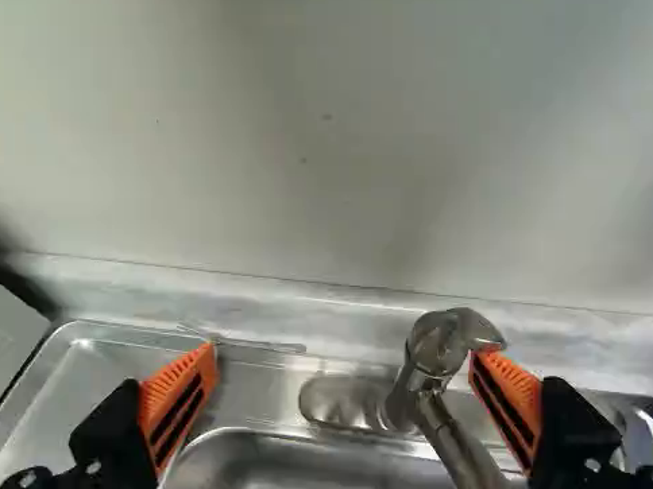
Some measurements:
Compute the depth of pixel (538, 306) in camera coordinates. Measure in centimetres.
35.3 cm
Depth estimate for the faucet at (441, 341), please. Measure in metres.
0.235 m
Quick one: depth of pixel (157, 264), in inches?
16.3 in
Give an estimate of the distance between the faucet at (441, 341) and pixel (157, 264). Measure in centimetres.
35.3 cm
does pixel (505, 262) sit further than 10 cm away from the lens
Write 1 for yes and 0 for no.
1
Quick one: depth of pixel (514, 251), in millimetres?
305 mm
